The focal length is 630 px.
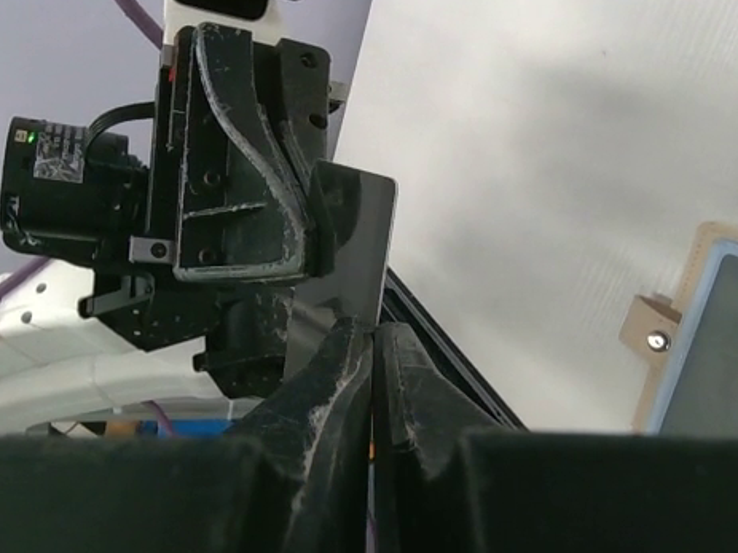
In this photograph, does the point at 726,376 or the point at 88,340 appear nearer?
the point at 726,376

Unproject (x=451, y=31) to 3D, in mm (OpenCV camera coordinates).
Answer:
(65, -191, 479)

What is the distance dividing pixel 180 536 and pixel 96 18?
0.689 metres

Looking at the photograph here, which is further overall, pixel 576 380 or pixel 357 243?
pixel 576 380

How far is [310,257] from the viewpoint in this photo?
0.179 m

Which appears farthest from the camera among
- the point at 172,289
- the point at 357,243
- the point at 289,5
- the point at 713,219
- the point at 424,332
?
the point at 289,5

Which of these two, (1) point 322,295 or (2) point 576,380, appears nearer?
(1) point 322,295

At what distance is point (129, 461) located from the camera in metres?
0.034

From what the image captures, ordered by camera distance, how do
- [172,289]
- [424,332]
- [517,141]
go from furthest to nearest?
[424,332]
[517,141]
[172,289]

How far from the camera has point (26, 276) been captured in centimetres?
39.5

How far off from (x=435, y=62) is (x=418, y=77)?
28mm

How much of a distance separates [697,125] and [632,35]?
0.224 ft

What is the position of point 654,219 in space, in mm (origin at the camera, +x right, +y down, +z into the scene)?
(135, -27, 291)

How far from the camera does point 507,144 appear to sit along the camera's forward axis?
40.1cm

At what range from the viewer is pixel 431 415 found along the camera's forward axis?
3.45 inches

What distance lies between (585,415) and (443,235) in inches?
7.34

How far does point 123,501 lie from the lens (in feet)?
0.106

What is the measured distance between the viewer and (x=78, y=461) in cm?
3.4

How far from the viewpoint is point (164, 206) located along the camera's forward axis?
25.1cm

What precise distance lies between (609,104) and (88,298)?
31.5cm

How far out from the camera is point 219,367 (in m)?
0.446

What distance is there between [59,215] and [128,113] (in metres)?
0.057

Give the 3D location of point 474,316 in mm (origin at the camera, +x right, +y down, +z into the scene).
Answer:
(71, 27, 422)
